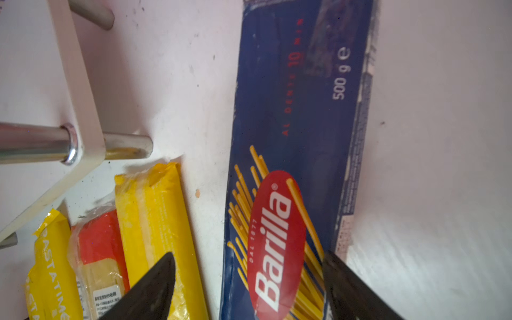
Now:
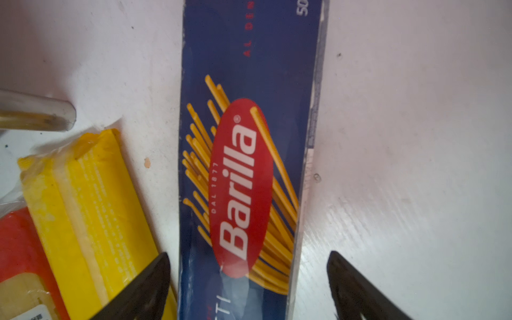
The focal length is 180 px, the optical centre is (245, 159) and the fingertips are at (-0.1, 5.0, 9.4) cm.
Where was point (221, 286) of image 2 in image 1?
out of view
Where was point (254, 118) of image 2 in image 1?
[289, 188]
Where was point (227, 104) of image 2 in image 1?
[266, 173]
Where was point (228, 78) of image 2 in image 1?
[269, 150]
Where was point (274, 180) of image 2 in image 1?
[306, 244]
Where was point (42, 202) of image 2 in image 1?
[126, 212]
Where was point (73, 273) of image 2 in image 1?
[138, 270]
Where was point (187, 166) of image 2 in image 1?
[231, 215]
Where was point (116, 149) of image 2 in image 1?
[177, 179]
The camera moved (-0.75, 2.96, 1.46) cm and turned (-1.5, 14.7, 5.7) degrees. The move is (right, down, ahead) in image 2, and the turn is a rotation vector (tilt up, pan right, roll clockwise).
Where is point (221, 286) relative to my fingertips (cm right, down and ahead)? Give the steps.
In image 1: out of view, so can't triangulate
Estimated depth ≈ 9.5 cm
Right of the camera ≈ -1.3 cm
Down from the camera ≈ 6.3 cm
From the fingertips = (right, down, depth) − fingertips = (-1.3, 6.3, 9.5) − (-0.1, 5.0, 9.4) = (-1.2, 1.3, 0.1) cm
Between the fingers? maybe
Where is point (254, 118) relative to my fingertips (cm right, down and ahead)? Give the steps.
In image 1: (289, 188)
Lens distortion: small
With the camera's turn undone = (289, 188) rotated by (1.5, -14.7, -5.7) degrees = (244, 180)
Shift in y = 180 − 118 = 62 px
Pixels from centre = 180 − 159 = 21 px
Depth = (focal length × move down − pixels from centre × move ahead) ÷ shift = (180 × 2.96 − 21 × 1.46) ÷ 62 = (532.8 − 30.66) ÷ 62 = 502.14 ÷ 62 = 8.1 cm
Right of the camera = (x − centre x) × depth ÷ focal length = (254 − 245) × 8.1 ÷ 180 = 0.4 cm
Down from the camera = (y − centre y) × depth ÷ focal length = (118 − 159) × 8.1 ÷ 180 = -1.8 cm
From the fingertips = (right, down, depth) − fingertips = (0.4, -1.8, 8.1) − (-0.1, 5.0, 9.4) = (0.5, -6.8, -1.3) cm
Between the fingers? no
